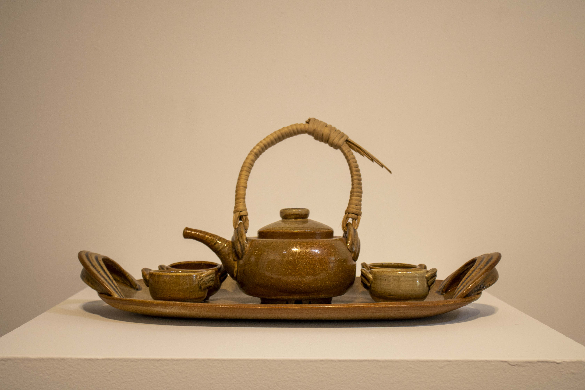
the ceramic cup at x=398, y=283 camera depth = 32 in
the teapot lid depth from viewpoint = 33 in
depth to the point at x=210, y=323 = 31 in
the teapot foot ring z-depth = 32 in
Euclidean the ceramic cup at x=398, y=283–the teapot foot ring at x=296, y=301 = 5 in
the point at x=410, y=286 camera range = 32 in
viewer distance to the point at x=326, y=245 = 32 in
depth of the point at x=141, y=306 = 31 in
